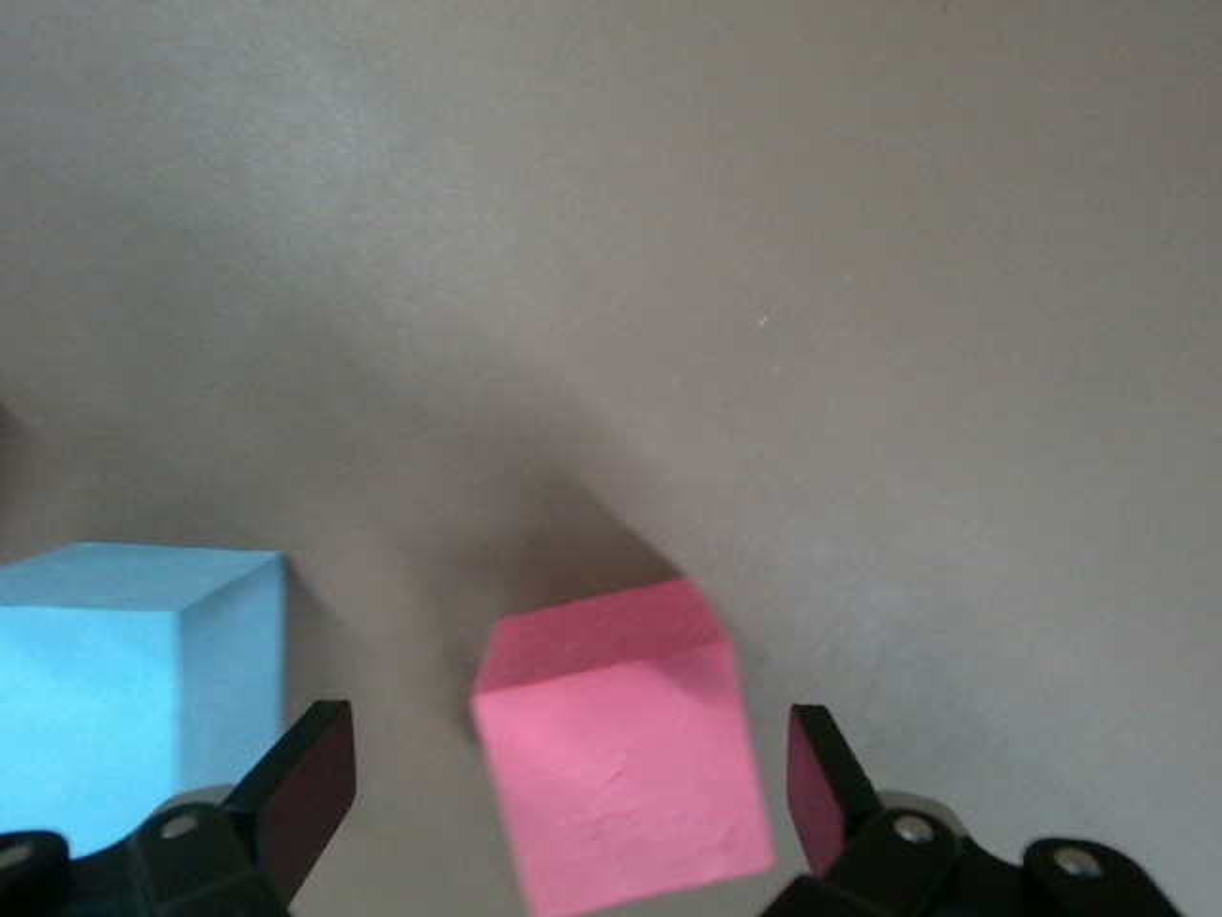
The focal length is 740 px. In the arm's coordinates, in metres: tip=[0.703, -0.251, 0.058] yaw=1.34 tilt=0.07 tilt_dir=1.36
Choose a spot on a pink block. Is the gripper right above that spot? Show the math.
Pink block: at (608, 702)
Going straight down, the gripper lands at: (570, 737)
Offset right in the image ≈ 0.008 m
Offset up in the image ≈ 0.008 m
Image right, in the arm's axes = (cos(yaw), sin(yaw)) = (cos(1.34), sin(1.34)) = (0.229, 0.973)
Image up, in the arm's axes = (-sin(yaw), cos(yaw)) = (-0.973, 0.229)
Move = offset right * image right + offset up * image up = 0.008 * (0.229, 0.973) + 0.008 * (-0.973, 0.229) = (-0.006, 0.010) m
Target = tip + move = (0.703, -0.251) + (-0.006, 0.010) = (0.697, -0.241) m
Distance to move = sqrt((-0.006)^2 + 0.010^2) = 0.012 m
Lined up (within 0.02 m)? 0.012 < 0.02, so yes
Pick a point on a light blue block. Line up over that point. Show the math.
Light blue block: at (142, 654)
Going straight down, the gripper lands at: (570, 737)
Offset right in the image ≈ -0.093 m
Offset up in the image ≈ 0.023 m
Image right, in the arm's axes = (cos(yaw), sin(yaw)) = (cos(1.34), sin(1.34)) = (0.229, 0.973)
Image up, in the arm's axes = (-sin(yaw), cos(yaw)) = (-0.973, 0.229)
Move = offset right * image right + offset up * image up = -0.093 * (0.229, 0.973) + 0.023 * (-0.973, 0.229) = (-0.044, -0.085) m
Target = tip + move = (0.703, -0.251) + (-0.044, -0.085) = (0.659, -0.336) m
Distance to move = sqrt((-0.044)^2 + (-0.085)^2) = 0.096 m
Lined up to begin with (within 0.02 m)? 0.096 >= 0.02, so no
